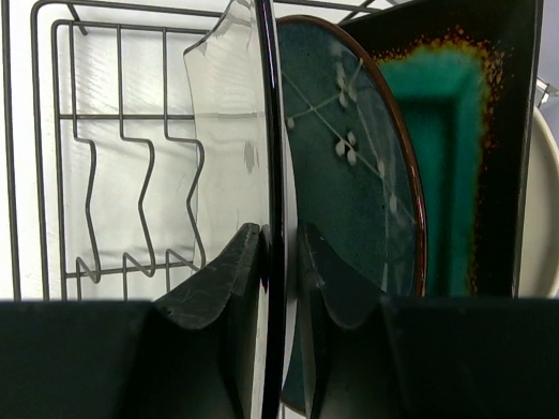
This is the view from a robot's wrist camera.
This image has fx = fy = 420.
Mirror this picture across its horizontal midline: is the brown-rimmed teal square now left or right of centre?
right

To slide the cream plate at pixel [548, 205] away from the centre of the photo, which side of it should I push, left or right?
left

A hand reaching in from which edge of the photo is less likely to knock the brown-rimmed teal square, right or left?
left

